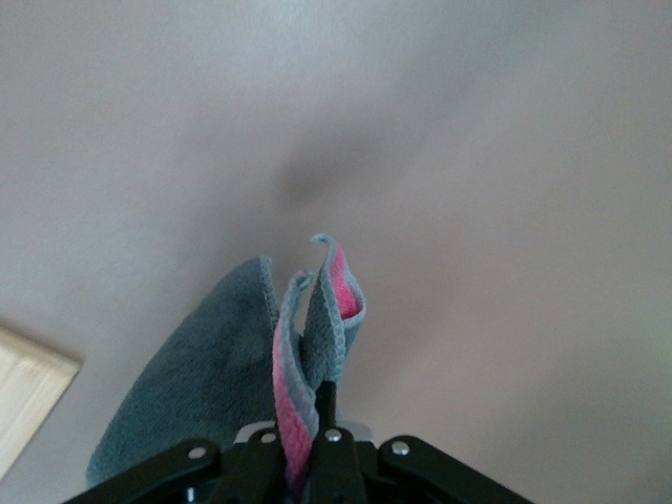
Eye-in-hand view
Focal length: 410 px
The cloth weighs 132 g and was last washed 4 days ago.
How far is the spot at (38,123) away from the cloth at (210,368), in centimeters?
About 22.4 cm.
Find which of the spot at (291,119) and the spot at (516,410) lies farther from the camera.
The spot at (516,410).
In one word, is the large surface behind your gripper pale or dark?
Pale
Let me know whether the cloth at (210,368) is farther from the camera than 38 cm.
No.
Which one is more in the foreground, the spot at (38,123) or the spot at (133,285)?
The spot at (38,123).
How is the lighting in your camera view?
The lighting is dim and uneven, with soft shadows on the pale surface.
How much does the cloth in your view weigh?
132 g
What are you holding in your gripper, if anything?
a blue-grey and pink cloth
